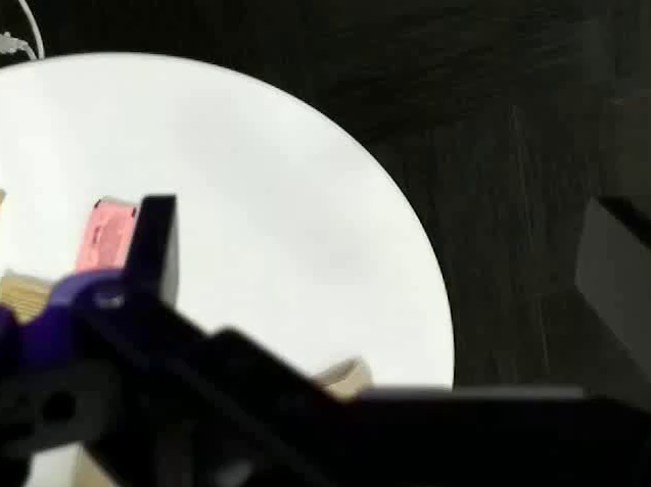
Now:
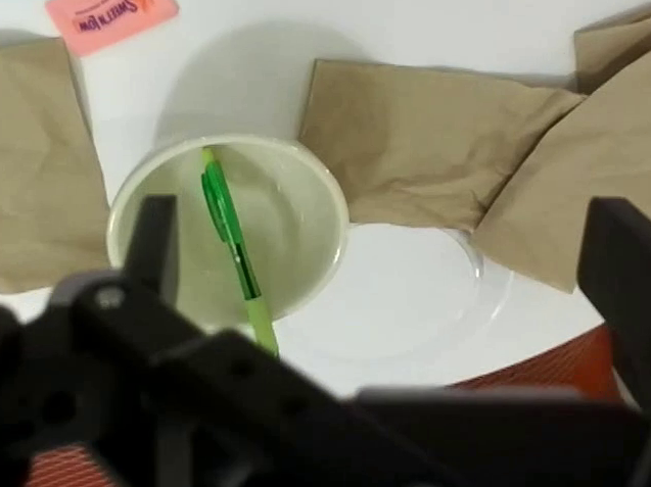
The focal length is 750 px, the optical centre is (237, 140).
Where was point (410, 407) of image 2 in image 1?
on the gripper
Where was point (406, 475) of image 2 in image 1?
on the gripper
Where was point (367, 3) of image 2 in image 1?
hidden
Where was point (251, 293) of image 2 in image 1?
out of view
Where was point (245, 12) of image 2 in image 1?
hidden
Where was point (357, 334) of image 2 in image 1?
out of view
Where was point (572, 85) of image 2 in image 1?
hidden
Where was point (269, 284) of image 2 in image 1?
out of view
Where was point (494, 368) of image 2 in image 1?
out of view
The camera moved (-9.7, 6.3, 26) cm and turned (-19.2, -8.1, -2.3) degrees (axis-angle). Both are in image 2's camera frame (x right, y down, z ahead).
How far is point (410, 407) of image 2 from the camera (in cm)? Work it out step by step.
Same point in image 1: it moves with the camera, so can't triangulate
Depth ≈ 9.3 cm
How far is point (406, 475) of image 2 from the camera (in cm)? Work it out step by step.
Same point in image 1: it moves with the camera, so can't triangulate
Depth ≈ 7.2 cm
